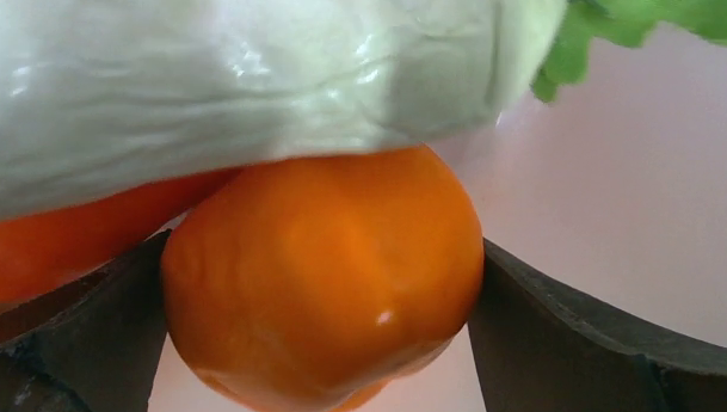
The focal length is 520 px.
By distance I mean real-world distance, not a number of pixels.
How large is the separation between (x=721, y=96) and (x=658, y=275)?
91mm

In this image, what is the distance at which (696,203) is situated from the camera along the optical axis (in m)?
0.24

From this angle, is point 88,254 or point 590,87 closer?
point 88,254

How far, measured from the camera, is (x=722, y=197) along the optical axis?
0.813ft

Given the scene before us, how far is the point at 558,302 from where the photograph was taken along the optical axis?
0.10 m

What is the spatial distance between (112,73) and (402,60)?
56mm

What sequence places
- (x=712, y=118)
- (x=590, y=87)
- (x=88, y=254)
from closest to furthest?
1. (x=88, y=254)
2. (x=590, y=87)
3. (x=712, y=118)

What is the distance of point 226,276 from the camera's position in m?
0.11

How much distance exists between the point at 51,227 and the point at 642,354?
115 millimetres

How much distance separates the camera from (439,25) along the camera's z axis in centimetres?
10.6

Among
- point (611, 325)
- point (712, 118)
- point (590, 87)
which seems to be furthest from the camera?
point (712, 118)

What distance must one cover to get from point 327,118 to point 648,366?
6.8 cm

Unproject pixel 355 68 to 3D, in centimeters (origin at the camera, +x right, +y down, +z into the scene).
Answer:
(-0.2, -2.8, 10.3)

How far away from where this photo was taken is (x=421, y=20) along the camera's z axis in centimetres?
10.4

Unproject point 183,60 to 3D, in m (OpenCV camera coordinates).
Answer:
(-0.033, -0.026, 0.090)

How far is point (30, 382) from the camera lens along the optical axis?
70mm

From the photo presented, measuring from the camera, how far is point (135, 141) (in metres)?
0.10

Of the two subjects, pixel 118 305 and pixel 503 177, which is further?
pixel 503 177

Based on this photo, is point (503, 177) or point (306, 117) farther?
point (503, 177)

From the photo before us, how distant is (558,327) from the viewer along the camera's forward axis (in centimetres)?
9.1

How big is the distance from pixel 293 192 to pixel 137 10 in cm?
4.6

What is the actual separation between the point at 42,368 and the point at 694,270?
282mm

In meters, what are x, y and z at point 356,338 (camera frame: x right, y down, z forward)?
(-0.002, 0.026, 0.101)
